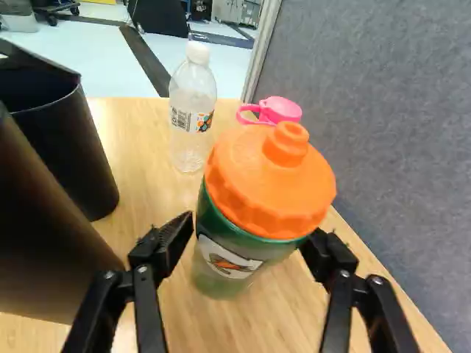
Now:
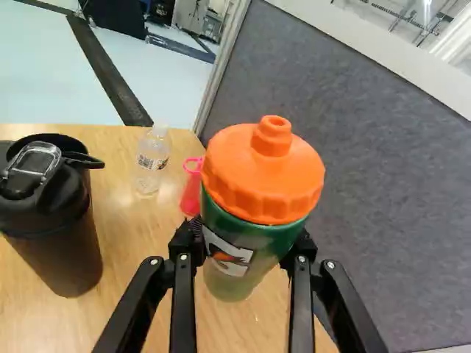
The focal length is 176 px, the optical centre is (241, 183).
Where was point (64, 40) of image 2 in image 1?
[118, 48]
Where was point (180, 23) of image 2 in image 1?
[219, 15]
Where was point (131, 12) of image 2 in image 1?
[174, 13]
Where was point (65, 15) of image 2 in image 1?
[118, 27]
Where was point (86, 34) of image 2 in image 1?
[136, 41]
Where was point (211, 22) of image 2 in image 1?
[250, 7]
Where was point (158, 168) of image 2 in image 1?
[199, 129]
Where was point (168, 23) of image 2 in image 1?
[208, 18]
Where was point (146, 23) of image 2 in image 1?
[188, 22]
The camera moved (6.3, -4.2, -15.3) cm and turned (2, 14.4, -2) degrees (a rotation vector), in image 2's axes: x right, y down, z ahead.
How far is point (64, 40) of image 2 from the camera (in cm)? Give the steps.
In image 1: (118, 48)
Lens distortion: too large to triangulate
Depth by eye ≈ 204.7 cm
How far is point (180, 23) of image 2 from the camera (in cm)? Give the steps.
In image 1: (219, 15)
Lens distortion: small
With the camera's turn undone = (219, 15) rotated by (-2, -14.4, 2) degrees = (179, 15)
Parallax in y = 15 - 23 = -8 px, too small to triangulate
Depth by eye ≈ 447.7 cm
